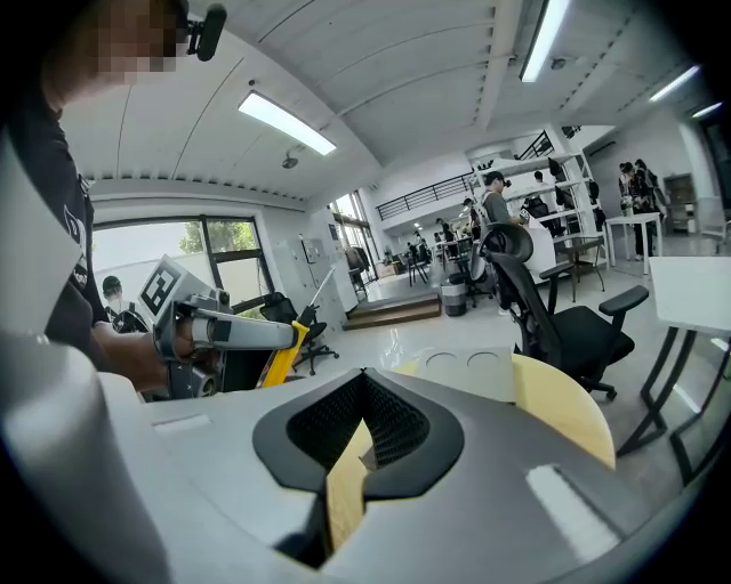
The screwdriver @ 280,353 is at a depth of 6.2 in.
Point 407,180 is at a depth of 184.3 in.
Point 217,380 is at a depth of 5.9 in.
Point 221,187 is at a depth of 74.4 in.
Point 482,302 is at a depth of 92.5 in.
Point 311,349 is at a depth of 89.2 in.
